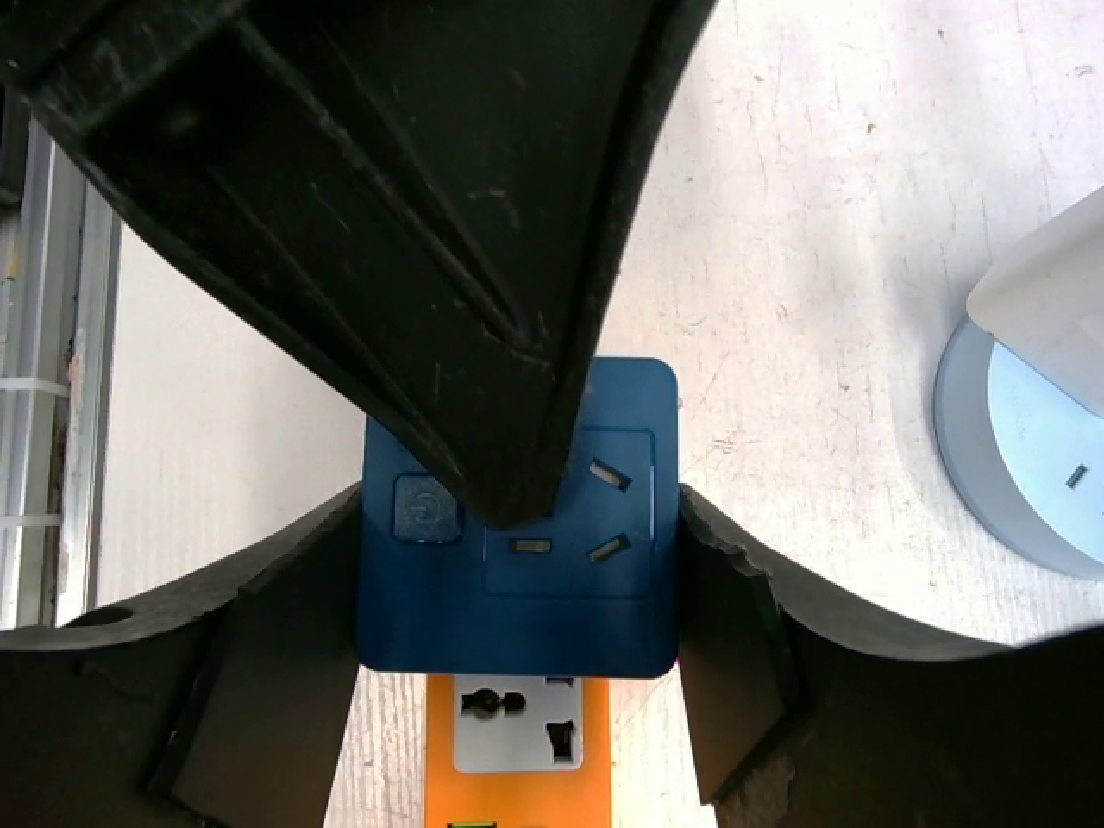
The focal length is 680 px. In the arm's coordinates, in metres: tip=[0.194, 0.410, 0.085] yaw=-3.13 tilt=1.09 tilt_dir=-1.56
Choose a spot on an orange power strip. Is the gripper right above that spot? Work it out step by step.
Orange power strip: pixel (542, 797)
Where the gripper would land: (523, 499)
Offset right in the image ~ 0.004 m
Offset up in the image ~ -0.069 m
Image right, in the arm's axes = (cos(yaw), sin(yaw)) = (cos(-3.13), sin(-3.13)) = (-1.000, -0.012)
Image up, in the arm's axes = (-sin(yaw), cos(yaw)) = (0.012, -1.000)
Move = offset right * image right + offset up * image up = 0.004 * (-1.000, -0.012) + (-0.069) * (0.012, -1.000) = (-0.005, 0.069) m
New position = tip + move = (0.194, 0.410) + (-0.005, 0.069) = (0.189, 0.479) m
Distance to move = sqrt((-0.005)**2 + 0.069**2) = 0.069 m
Lined up (within 0.02 m)? 0.069 >= 0.02, so no
